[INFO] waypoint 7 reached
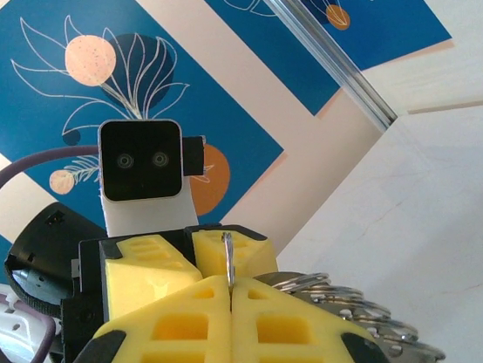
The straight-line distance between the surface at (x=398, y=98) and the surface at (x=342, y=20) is 8.6 inches.
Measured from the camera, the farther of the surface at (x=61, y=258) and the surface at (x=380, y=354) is the surface at (x=61, y=258).
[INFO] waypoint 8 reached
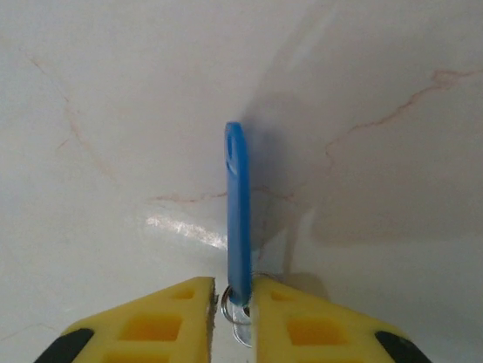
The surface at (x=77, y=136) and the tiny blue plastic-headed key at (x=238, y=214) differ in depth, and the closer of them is the tiny blue plastic-headed key at (x=238, y=214).
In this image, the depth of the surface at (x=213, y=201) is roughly 4.1 inches.
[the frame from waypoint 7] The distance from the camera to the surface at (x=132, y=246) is 5.4 inches.
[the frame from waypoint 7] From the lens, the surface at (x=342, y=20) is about 27.4 inches away.
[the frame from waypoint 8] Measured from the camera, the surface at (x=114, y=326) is 2.6 inches away.
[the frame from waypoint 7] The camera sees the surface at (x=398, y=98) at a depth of 30.5 inches.
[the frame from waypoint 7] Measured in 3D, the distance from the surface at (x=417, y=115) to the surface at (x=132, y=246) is 29.1 inches.
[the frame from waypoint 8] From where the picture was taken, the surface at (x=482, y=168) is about 3.1 inches away.
